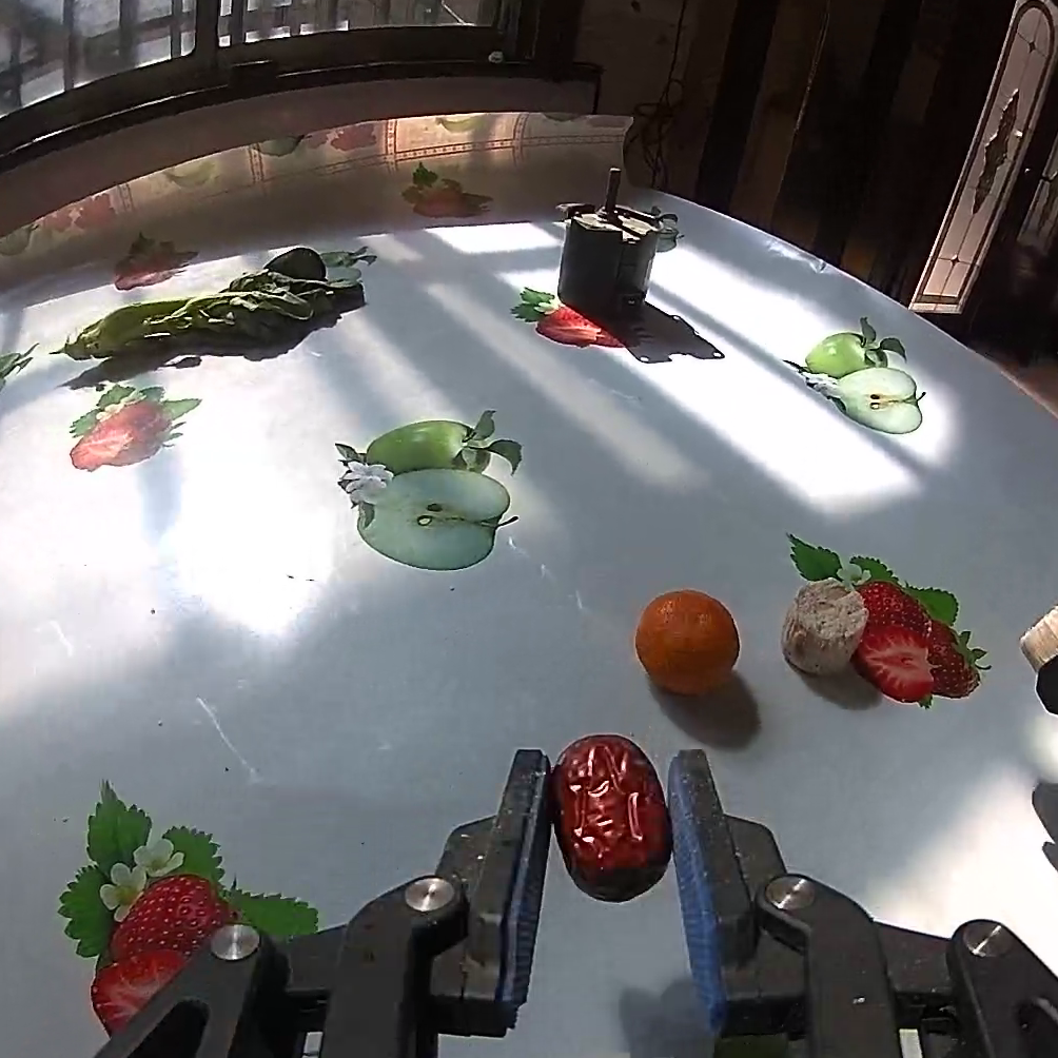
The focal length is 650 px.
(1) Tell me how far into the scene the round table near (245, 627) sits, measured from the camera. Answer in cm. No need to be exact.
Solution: It's roughly 19 cm from the lens.
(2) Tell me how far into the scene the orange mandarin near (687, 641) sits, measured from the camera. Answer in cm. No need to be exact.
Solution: It's roughly 18 cm from the lens.
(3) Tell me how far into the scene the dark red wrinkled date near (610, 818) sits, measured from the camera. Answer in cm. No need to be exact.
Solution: It's roughly 10 cm from the lens.
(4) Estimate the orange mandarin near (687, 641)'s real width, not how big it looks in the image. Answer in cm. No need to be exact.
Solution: Looks like 3 cm.
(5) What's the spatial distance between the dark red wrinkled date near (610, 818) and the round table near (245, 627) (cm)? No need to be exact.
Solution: Around 15 cm, point to point.
